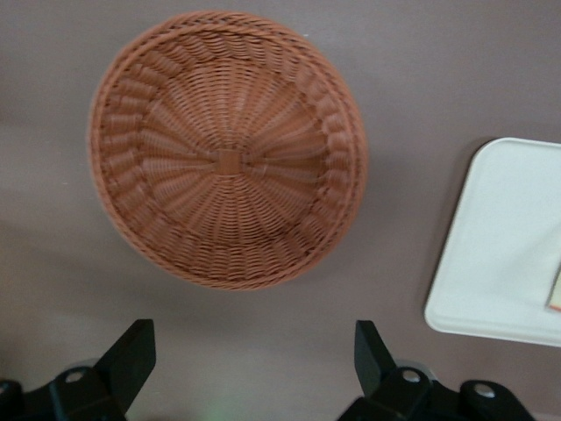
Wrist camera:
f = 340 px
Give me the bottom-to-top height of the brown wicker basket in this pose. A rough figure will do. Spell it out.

Fifty-eight millimetres

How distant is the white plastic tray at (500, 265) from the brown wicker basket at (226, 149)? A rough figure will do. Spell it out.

Three hundred seventy-five millimetres

